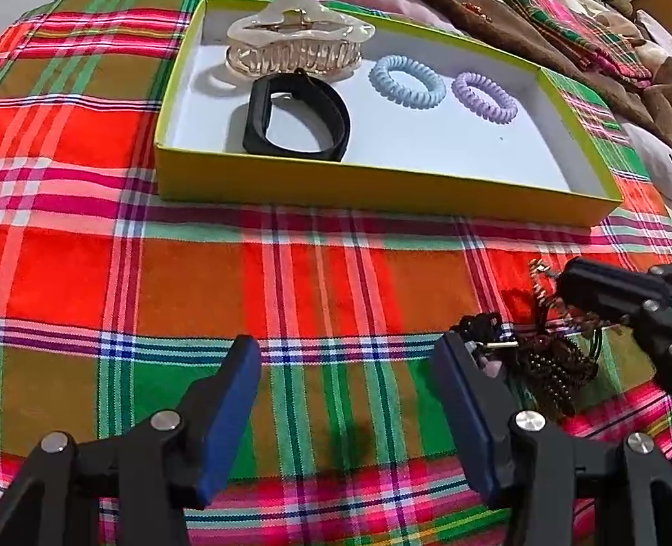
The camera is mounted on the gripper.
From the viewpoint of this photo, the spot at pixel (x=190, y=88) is 20.3 centimeters away.
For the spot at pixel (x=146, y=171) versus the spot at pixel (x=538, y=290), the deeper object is the spot at pixel (x=538, y=290).
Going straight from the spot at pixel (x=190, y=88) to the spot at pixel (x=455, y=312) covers 19.1 centimeters.
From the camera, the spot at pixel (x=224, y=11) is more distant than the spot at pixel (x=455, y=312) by 3.8 centimeters.
